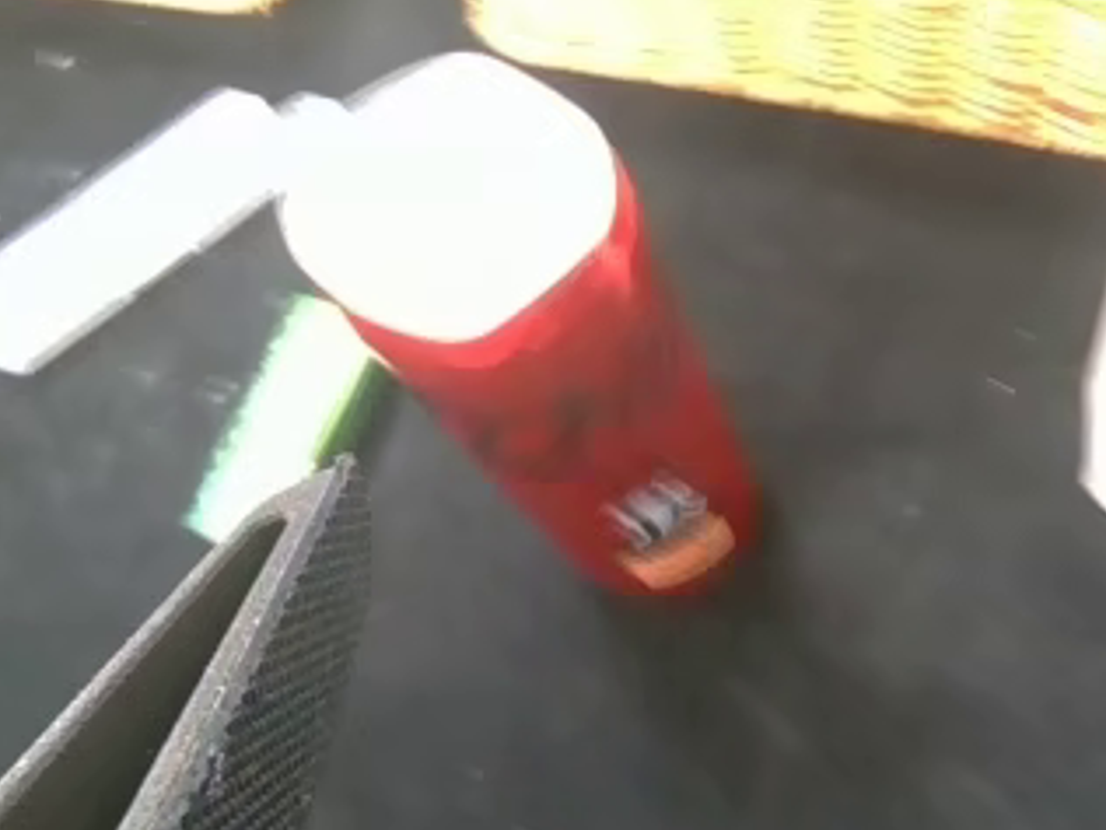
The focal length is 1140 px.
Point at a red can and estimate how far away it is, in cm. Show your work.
Pixel: (547, 355)
Endpoints: (446, 419), (645, 242)
Size in pixels = sqrt((645 - 446)**2 + (419 - 242)**2) = 266 px
Physical size ~ 4.8 cm
Depth = focal length * physical size / size in pixels = 1140 * 4.8 / 266 = 20.6 cm
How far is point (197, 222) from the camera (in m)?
0.38
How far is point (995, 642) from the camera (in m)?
0.29
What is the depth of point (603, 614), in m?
0.31
